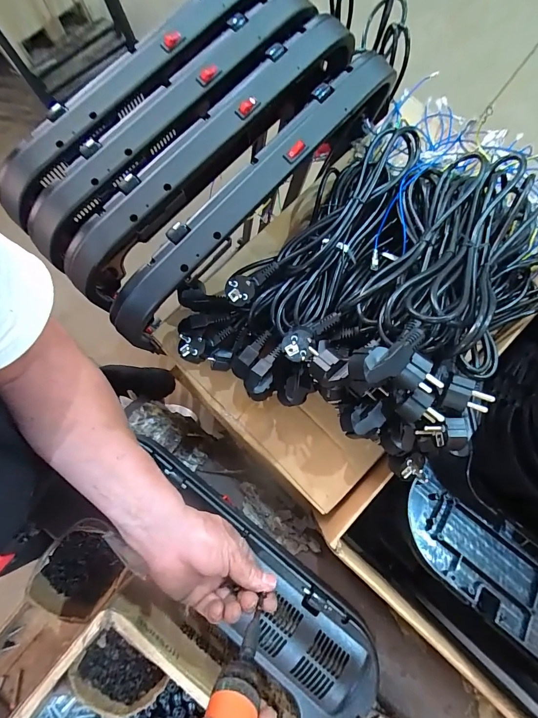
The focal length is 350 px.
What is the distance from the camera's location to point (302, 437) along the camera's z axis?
0.471m

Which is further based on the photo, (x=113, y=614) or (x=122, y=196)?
(x=113, y=614)

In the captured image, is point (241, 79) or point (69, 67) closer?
point (241, 79)

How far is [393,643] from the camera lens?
1.545 ft

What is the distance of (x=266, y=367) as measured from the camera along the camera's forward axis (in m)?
0.414

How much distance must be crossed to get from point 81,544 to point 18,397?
431 millimetres

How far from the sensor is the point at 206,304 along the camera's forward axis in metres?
0.454

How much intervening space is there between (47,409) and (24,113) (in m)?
2.105

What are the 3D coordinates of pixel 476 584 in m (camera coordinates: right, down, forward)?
(0.231, 0.251, 0.392)

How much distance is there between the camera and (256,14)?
0.430 m

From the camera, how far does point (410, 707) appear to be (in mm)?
467

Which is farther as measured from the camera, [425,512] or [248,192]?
[425,512]

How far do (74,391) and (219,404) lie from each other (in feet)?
0.587

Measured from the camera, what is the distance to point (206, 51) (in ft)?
1.383

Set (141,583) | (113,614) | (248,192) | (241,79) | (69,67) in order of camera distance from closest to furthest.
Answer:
(248,192) → (241,79) → (113,614) → (141,583) → (69,67)

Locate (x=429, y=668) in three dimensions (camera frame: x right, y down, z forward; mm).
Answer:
(214, 414, 470)

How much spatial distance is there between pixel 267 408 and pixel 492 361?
0.893ft

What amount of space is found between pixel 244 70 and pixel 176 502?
50.9cm

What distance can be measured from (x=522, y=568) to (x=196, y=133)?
2.044 ft

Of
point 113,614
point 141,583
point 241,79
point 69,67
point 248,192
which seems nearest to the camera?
point 248,192

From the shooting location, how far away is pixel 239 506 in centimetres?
51.3

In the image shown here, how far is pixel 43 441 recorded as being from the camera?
0.372 m

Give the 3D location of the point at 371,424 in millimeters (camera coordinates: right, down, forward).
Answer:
(100, 64, 345)
